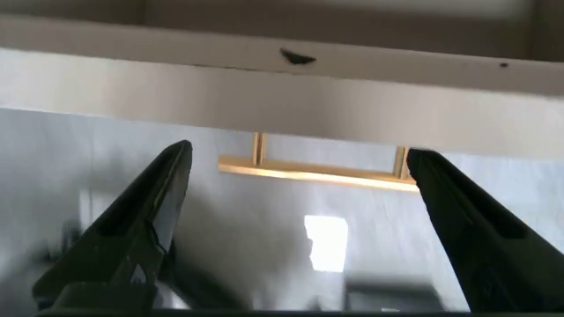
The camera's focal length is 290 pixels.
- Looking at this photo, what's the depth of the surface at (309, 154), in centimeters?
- Seen from the camera, the surface at (309, 154) lies at a depth of 27.9 cm.
